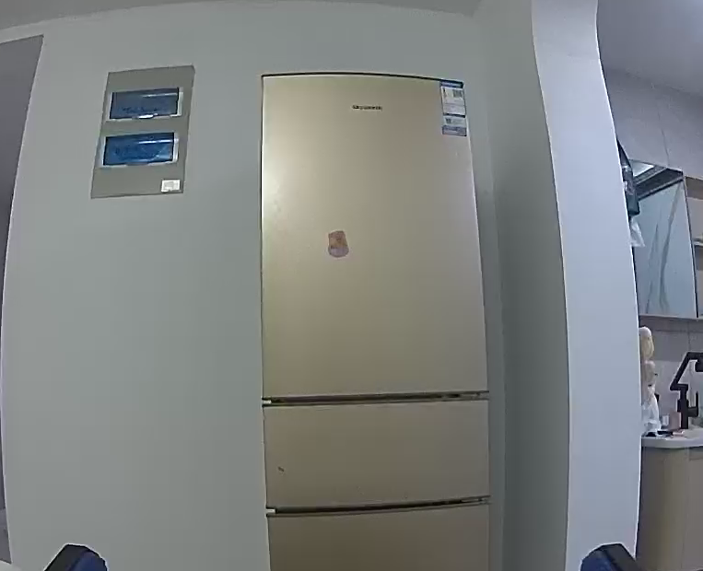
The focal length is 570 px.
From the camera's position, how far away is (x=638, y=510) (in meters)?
1.44

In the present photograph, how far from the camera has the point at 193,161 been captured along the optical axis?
1.84 metres

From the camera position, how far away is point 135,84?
1.88 meters

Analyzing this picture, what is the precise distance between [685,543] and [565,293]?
0.83 metres

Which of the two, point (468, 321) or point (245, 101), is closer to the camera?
point (468, 321)

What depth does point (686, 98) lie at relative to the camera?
86.46 inches

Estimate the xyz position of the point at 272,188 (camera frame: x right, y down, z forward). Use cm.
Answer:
(-18.5, -23.2, 132.2)

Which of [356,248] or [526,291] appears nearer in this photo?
[356,248]

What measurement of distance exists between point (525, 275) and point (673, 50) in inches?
50.82

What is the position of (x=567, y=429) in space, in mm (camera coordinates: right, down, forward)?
(570, 364, 1383)

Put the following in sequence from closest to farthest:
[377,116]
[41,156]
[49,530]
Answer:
[377,116], [49,530], [41,156]

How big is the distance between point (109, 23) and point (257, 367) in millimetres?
1475

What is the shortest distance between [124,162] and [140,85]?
315 millimetres

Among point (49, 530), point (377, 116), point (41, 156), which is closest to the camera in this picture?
point (377, 116)

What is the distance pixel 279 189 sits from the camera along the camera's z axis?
1.32 meters

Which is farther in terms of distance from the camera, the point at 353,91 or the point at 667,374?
the point at 667,374

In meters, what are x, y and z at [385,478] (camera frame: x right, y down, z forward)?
(0.077, 0.429, 1.214)

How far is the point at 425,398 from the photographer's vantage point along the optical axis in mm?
1263

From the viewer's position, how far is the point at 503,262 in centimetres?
186.6

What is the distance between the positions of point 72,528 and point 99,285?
801 mm

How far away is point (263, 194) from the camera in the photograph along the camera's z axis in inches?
51.85

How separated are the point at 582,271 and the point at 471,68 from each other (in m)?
1.02

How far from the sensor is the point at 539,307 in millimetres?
1597
